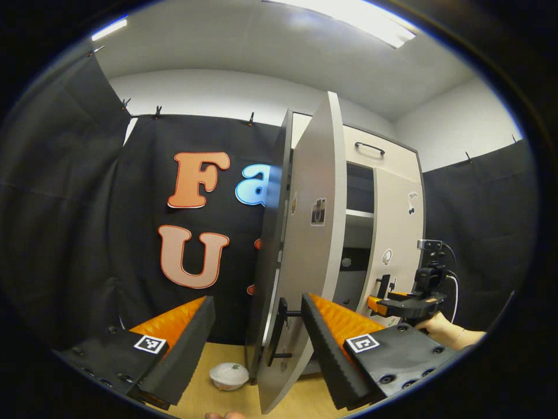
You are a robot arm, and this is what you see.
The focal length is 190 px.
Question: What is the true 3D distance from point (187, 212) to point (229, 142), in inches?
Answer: I get 15.3 in.

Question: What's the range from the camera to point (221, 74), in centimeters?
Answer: Around 103.7 cm.

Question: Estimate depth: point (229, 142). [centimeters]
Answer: Close to 75.7 cm.

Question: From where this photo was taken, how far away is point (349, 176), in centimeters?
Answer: That's 59.3 cm.

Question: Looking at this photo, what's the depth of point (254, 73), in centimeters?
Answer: Its depth is about 119.0 cm.

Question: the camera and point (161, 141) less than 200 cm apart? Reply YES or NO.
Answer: YES

